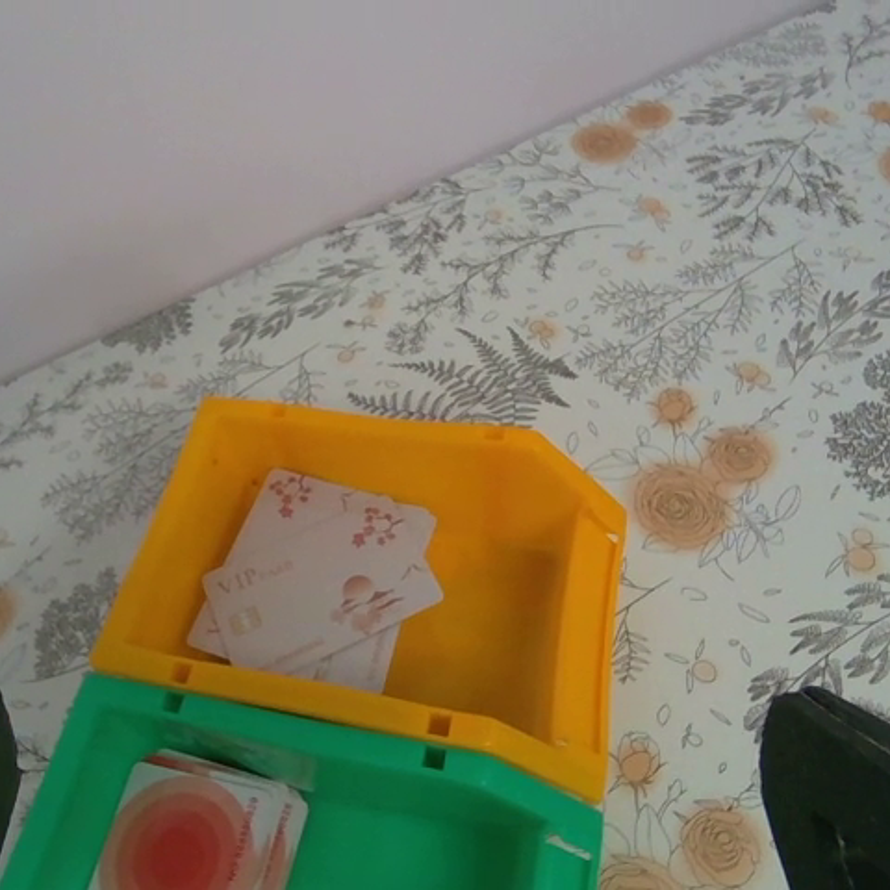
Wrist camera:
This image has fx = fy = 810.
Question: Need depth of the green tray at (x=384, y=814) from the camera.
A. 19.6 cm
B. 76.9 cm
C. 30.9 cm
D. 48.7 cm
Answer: C. 30.9 cm

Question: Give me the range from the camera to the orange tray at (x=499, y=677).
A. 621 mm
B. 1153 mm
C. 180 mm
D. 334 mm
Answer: D. 334 mm

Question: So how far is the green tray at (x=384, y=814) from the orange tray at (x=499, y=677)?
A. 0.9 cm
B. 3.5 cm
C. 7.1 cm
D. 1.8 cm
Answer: C. 7.1 cm

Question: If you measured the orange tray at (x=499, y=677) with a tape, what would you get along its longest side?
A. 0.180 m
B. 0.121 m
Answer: A. 0.180 m

